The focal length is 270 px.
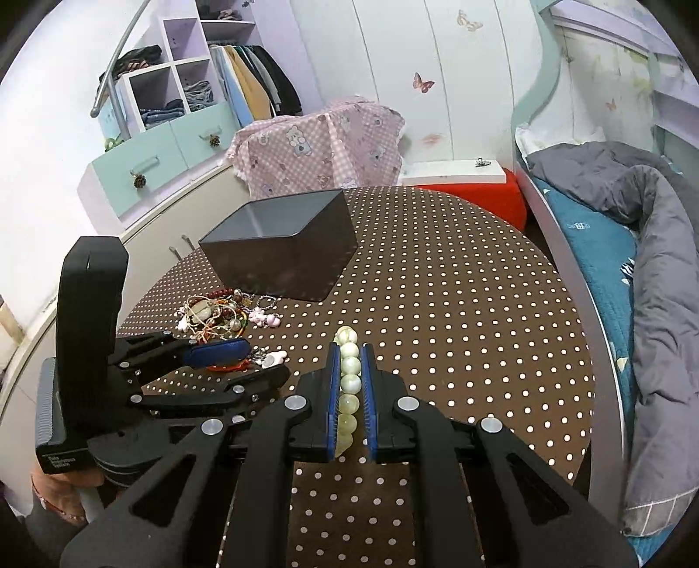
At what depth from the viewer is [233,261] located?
0.806ft

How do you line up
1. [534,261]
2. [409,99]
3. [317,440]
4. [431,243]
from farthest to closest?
[409,99] > [431,243] > [534,261] > [317,440]

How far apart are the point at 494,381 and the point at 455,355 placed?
0.032 m

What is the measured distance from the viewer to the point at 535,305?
17.1cm

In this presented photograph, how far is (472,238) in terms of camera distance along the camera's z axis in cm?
25.1

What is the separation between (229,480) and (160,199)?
3.474 feet

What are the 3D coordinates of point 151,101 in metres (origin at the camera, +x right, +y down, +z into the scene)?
(-0.898, -0.849, 0.770)

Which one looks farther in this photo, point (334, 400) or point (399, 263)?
point (399, 263)

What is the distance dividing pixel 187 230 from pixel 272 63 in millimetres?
1087

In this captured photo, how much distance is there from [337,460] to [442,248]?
20.6 cm

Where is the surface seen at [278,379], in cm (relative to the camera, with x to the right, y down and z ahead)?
(-4.5, 6.0, 16.4)

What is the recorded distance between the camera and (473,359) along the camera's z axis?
155 millimetres

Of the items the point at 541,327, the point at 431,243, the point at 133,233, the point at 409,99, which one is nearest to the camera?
the point at 541,327

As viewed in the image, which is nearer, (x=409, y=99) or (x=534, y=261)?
(x=534, y=261)

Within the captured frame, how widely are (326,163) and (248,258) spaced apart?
0.803 metres

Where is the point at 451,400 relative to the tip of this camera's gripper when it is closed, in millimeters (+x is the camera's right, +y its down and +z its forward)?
(60, 29, 11)

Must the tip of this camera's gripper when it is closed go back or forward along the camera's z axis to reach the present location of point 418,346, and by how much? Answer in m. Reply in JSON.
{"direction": "forward", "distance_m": 0.046}

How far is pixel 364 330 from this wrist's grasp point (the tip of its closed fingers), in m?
0.071

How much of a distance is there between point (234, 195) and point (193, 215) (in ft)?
0.754

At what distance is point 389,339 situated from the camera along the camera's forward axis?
18.6 cm

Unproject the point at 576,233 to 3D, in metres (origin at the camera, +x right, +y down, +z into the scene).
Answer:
(0.704, -0.164, 0.603)

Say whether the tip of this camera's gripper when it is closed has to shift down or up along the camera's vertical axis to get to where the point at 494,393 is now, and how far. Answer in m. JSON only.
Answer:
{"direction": "down", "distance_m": 0.026}

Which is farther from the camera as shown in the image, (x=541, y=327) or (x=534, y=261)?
(x=534, y=261)

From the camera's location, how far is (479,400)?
13.3cm

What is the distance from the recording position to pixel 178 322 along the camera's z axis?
25.7cm

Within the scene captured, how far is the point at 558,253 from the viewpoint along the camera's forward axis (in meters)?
0.698

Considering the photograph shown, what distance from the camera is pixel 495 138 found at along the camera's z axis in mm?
1201
